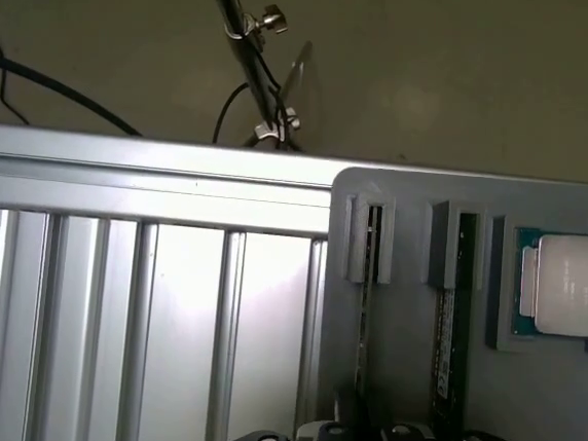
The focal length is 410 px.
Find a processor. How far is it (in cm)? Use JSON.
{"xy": [582, 284], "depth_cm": 16.8}
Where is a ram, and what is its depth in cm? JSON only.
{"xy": [363, 303], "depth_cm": 17.3}
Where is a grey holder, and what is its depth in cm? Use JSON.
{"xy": [410, 335], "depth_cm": 17.8}
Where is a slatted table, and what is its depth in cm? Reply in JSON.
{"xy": [175, 303], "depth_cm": 18.3}
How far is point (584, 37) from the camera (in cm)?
108.9
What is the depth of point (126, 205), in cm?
18.2
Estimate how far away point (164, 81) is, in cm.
101.7
